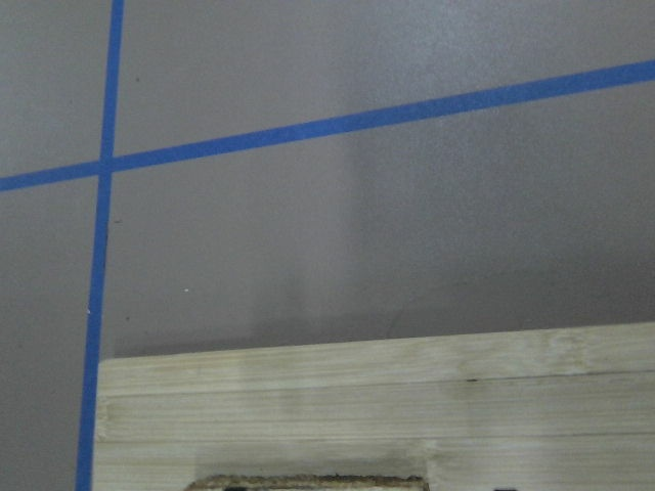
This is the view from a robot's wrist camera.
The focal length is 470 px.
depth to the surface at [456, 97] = 24.9 cm
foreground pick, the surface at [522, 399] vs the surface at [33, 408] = the surface at [522, 399]
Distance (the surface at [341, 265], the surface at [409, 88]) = 10.4 cm
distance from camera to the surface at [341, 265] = 24.9 cm
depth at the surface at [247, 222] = 27.0 cm
